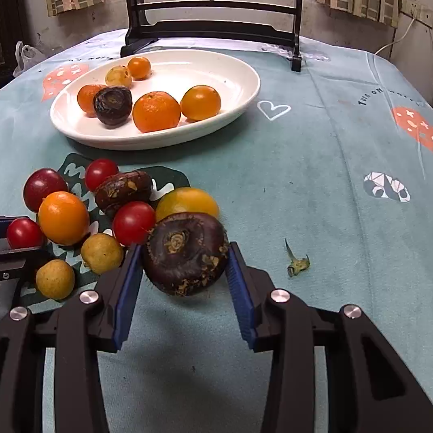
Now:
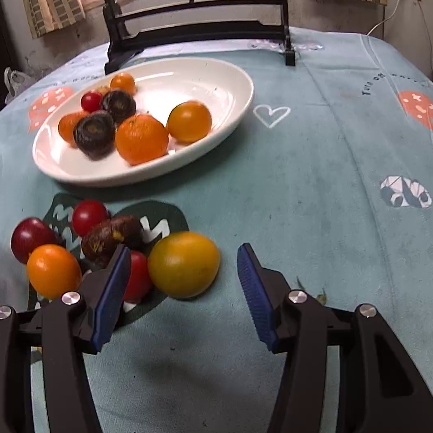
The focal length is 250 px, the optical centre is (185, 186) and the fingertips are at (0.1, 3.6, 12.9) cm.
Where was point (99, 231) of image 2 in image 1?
[115, 180]
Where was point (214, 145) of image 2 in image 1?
[220, 125]
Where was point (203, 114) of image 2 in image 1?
[214, 97]
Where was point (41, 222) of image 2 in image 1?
[56, 173]
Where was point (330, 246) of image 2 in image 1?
[315, 222]
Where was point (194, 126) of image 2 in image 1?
[204, 106]
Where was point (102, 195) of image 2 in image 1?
[114, 157]
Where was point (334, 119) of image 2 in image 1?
[329, 119]
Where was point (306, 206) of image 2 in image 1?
[296, 186]
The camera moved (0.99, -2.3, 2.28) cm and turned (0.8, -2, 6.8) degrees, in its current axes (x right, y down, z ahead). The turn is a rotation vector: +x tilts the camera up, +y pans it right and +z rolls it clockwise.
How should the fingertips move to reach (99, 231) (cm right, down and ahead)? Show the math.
Same point in image 1: (115, 180)
Lens distortion: small
With the camera's turn undone = (115, 180) rotated by (-0.8, 2, -6.8) degrees = (124, 191)
Shift in y = 191 − 231 = -40 px
Pixels from centre = 191 − 186 = 5 px
Depth = (focal length × move down − pixels from centre × move ahead) / shift = (250 × (-2.3) − 5 × 2.28) / (-40) = (-575 − 11.4) / (-40) = -586.4 / (-40) = 14.7 cm
Right of the camera ≈ -5.4 cm
Down from the camera ≈ 2.8 cm
From the fingertips = (right, down, depth) − fingertips = (-5.4, 2.8, 14.7) − (0.1, 3.6, 12.9) = (-5.5, -0.8, 1.8) cm
Would the fingertips close on that exact spot? no
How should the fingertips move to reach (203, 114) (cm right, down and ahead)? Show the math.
Same point in image 1: (214, 97)
Lens distortion: too large to triangulate
Estimated depth ≈ 20.8 cm
Right of the camera ≈ 1.5 cm
Down from the camera ≈ -6.2 cm
From the fingertips = (right, down, depth) − fingertips = (1.5, -6.2, 20.8) − (0.1, 3.6, 12.9) = (1.4, -9.8, 7.9) cm
Would the fingertips close on that exact spot? no
